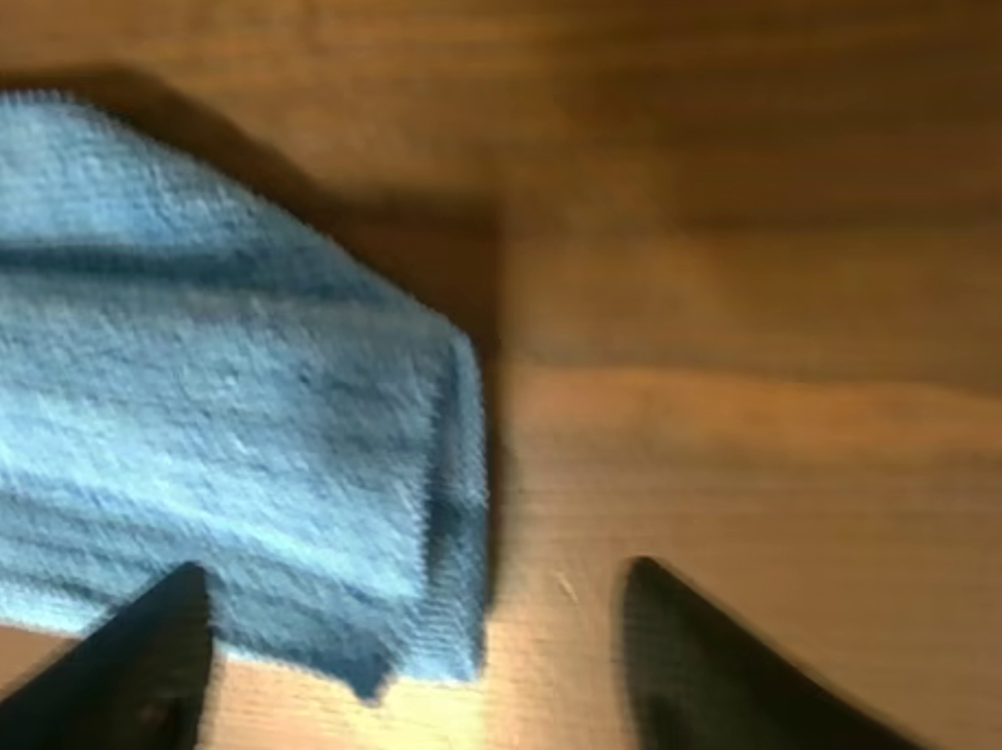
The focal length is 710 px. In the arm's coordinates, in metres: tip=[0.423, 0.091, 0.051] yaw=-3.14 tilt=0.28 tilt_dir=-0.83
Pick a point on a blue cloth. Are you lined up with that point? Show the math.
Blue cloth: at (75, 381)
Spot straight below the gripper: (444, 504)
Error right in the image: about -0.073 m
Error up in the image: about 0.019 m
Image right, in the arm's axes = (cos(yaw), sin(yaw)) = (cos(-3.14), sin(-3.14)) = (-1.000, -0.002)
Image up, in the arm's axes = (-sin(yaw), cos(yaw)) = (0.002, -1.000)
Move = error right * image right + error up * image up = -0.073 * (-1.000, -0.002) + 0.019 * (0.002, -1.000) = (0.073, -0.019) m
New position = tip + move = (0.423, 0.091) + (0.073, -0.019) = (0.496, 0.072) m
Length of the move = sqrt(0.073^2 + (-0.019)^2) = 0.075 m
Lined up (within 0.02 m)? 0.075 >= 0.02, so no
